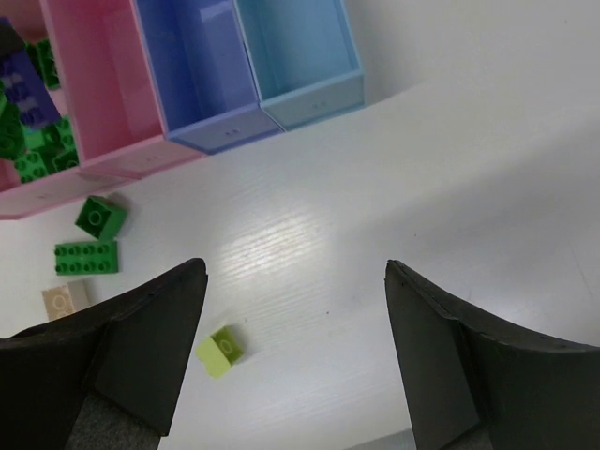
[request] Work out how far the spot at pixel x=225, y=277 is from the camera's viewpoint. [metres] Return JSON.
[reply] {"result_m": 0.336}
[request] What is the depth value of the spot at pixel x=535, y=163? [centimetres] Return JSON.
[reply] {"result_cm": 28.8}
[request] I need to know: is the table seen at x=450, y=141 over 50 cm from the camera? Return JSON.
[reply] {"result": false}
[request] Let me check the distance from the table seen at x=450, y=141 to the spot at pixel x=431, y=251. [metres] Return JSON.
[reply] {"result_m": 0.092}
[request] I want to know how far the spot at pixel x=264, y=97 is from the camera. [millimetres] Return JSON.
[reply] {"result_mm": 263}
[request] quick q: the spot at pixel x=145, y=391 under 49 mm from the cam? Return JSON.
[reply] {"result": false}
